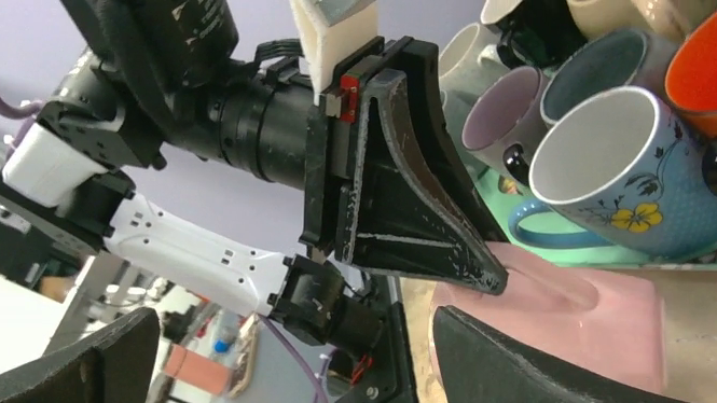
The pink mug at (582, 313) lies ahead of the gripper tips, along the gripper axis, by 4.1 centimeters.
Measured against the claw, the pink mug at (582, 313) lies right.
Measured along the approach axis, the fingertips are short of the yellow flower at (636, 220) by 10.9 centimeters.
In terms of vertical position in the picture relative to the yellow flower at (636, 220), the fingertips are further down.
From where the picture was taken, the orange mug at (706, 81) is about 27.6 centimeters away.
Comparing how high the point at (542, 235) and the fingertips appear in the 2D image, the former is higher.
